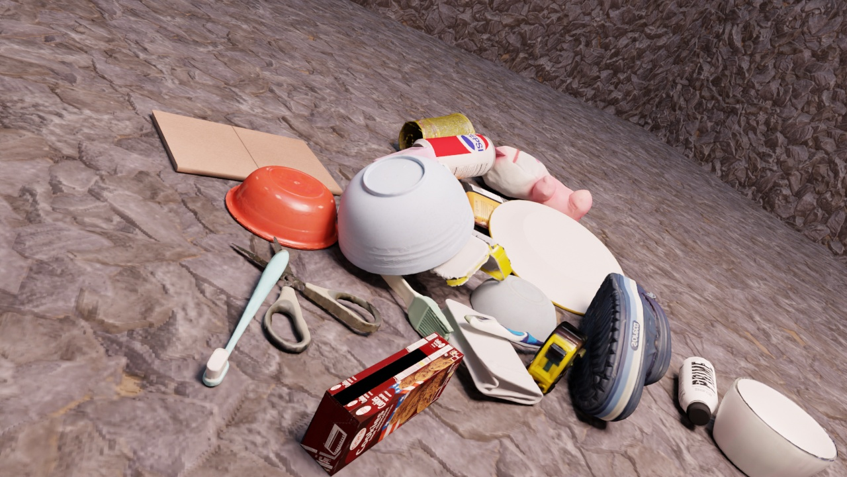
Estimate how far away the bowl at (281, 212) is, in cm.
66.7
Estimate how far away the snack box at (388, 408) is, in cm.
45.6
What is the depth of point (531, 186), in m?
1.035
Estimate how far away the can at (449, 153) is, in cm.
98.2
